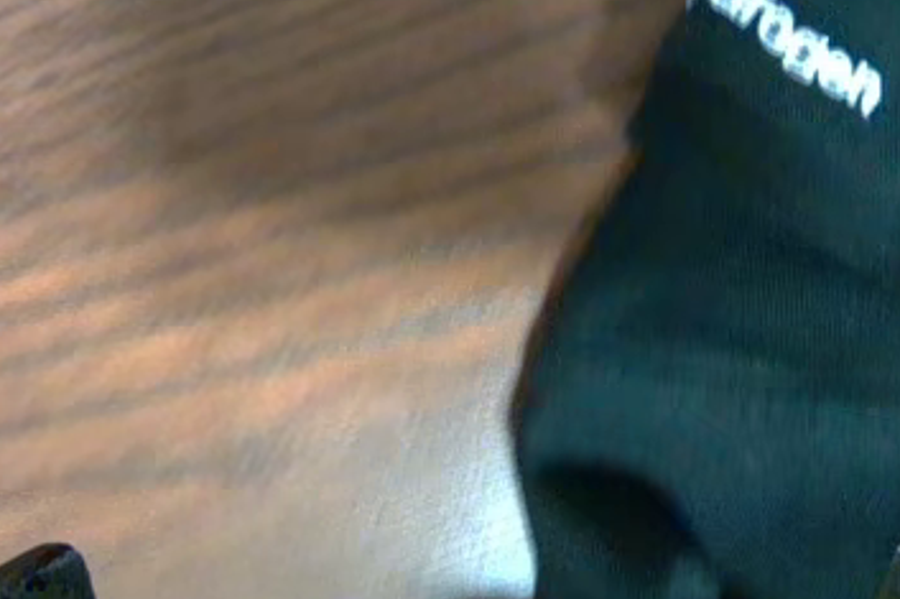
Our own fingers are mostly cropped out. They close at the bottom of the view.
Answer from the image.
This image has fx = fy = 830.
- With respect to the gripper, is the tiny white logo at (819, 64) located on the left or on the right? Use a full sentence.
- To line up with the tiny white logo at (819, 64), the gripper must shift right.
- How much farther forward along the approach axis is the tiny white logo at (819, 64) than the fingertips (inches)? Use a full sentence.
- The axial distance from the jaws to the tiny white logo at (819, 64) is 3.3 in.
